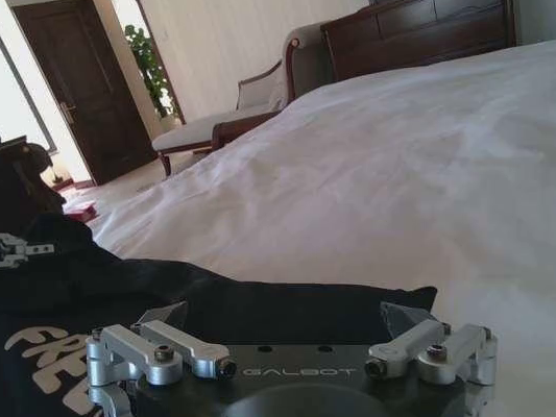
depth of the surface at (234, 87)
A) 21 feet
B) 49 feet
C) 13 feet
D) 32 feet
C
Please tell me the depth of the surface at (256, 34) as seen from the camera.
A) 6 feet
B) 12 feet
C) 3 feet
B
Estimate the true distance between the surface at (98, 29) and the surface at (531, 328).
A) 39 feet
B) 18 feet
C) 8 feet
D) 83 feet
B
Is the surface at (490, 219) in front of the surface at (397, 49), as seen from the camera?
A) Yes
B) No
A
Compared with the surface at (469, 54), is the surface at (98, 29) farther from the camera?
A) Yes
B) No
A
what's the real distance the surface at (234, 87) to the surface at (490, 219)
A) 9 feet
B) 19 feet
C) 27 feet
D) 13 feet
D
